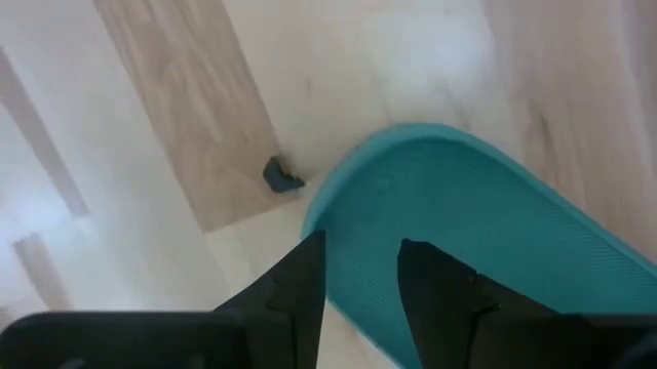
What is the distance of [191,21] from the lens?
0.125 meters

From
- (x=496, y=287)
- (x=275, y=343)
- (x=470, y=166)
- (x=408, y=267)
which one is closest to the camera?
(x=275, y=343)

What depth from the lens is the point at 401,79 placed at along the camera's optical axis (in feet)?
0.409

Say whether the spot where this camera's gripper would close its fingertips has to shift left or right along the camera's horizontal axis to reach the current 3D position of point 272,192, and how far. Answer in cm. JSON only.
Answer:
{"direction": "left", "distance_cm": 3.3}

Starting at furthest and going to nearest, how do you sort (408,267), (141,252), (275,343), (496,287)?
(141,252) → (408,267) → (496,287) → (275,343)

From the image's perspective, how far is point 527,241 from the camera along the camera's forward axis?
128mm

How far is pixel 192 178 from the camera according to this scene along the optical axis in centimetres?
13.8

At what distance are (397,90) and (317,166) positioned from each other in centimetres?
4.2

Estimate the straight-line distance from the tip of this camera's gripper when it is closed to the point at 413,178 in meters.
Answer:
0.032

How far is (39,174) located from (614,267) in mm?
237

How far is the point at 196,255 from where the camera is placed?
0.145 metres

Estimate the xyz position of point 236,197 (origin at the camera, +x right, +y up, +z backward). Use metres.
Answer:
(-0.038, -0.005, -0.138)

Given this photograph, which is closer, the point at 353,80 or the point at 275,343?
the point at 275,343

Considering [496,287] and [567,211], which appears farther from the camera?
[567,211]

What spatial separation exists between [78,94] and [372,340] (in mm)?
158

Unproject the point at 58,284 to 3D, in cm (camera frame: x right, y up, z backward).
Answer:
(-12.5, -4.6, -15.3)

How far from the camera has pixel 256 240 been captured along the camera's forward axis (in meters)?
0.142

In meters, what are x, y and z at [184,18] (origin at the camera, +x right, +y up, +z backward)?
(-0.055, 0.063, -0.125)

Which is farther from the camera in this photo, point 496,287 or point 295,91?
point 295,91

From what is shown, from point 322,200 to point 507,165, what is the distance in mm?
70

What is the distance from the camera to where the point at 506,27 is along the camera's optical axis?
119mm

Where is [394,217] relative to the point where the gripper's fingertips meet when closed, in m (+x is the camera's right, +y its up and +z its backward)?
(0.015, 0.006, -0.017)

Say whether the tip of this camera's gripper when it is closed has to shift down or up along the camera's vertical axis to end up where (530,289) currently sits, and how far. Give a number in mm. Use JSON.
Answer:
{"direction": "down", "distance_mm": 23}

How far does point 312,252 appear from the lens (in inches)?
3.41

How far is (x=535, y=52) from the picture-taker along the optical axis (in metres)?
0.120

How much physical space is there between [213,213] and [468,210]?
103mm

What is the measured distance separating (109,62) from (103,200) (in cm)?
5.8
